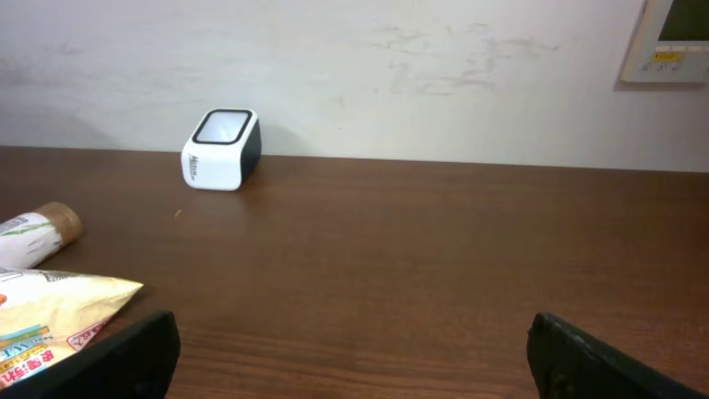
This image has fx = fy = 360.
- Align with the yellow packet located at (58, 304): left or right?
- left
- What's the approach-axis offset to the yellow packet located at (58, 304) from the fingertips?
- roughly 5.2 in
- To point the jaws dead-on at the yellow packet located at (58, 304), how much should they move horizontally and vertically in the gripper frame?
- left 8.5 in / down 4.2 in
